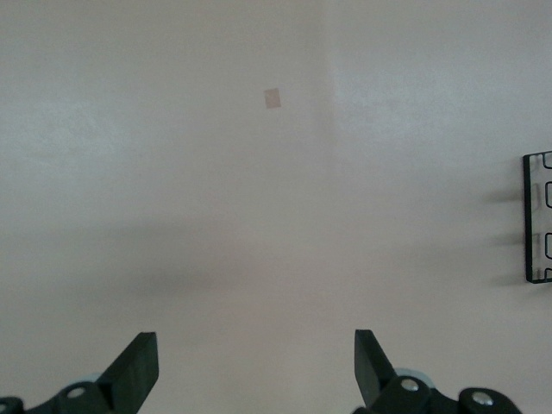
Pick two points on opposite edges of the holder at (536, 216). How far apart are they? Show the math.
Actual span ≈ 22.8 cm
Opposite edges: (537, 153), (537, 283)
Apparent span = 283 − 153 = 130 px
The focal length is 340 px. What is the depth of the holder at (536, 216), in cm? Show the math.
Distance from the camera = focal length × actual span / apparent span = 340 × 22.8 / 130 = 59.6 cm
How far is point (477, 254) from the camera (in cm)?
57.9
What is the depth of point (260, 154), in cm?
55.0
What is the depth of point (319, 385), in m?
0.610
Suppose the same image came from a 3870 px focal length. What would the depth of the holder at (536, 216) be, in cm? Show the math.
Distance from the camera = focal length × actual span / apparent span = 3870 × 22.8 / 130 = 678.7 cm
